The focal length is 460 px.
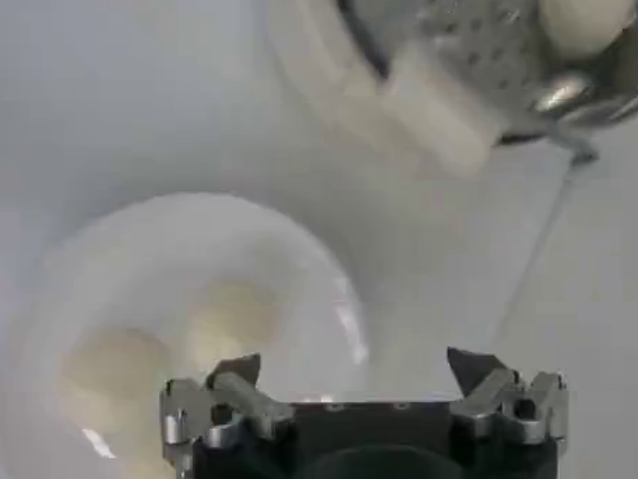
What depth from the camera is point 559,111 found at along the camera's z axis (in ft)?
1.172

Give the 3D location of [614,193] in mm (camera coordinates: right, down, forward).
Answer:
(330, -51, 492)

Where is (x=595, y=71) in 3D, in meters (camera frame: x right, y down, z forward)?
(0.223, -0.135, 0.359)

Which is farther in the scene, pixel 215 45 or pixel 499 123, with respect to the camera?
pixel 215 45

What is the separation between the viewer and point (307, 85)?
38.2cm

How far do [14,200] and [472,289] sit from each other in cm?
45.9

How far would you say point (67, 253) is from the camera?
0.373 m

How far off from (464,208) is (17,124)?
1.417ft

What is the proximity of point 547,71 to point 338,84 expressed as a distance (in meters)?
0.183

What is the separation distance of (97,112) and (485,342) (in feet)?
1.525

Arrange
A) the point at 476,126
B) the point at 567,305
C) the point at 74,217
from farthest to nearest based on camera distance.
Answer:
the point at 567,305, the point at 74,217, the point at 476,126

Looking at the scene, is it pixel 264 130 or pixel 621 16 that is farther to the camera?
pixel 264 130

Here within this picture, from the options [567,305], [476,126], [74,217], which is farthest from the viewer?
[567,305]

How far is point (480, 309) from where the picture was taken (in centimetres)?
53.6

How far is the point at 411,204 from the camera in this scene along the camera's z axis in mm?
501

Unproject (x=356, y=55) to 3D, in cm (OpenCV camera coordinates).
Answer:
(2.6, -12.6, 31.4)

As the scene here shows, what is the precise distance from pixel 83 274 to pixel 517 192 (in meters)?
0.456

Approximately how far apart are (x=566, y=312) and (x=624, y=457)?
14.6 cm

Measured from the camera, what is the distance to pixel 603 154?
0.518 m

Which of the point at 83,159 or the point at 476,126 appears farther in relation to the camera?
the point at 83,159

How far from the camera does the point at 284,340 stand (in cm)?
44.2

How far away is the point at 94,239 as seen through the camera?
14.94 inches

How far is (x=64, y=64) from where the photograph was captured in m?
0.368
